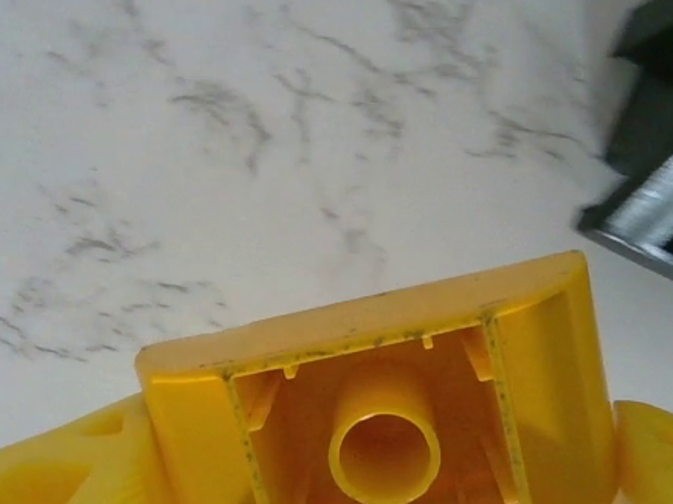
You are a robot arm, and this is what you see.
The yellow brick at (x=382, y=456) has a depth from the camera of 8 centimeters.
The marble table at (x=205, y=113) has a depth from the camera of 15 centimeters.
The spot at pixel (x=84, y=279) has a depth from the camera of 14 centimeters.
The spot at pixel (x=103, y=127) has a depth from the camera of 14 centimeters.
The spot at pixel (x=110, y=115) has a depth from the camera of 14 centimeters.
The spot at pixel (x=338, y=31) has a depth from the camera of 15 centimeters.
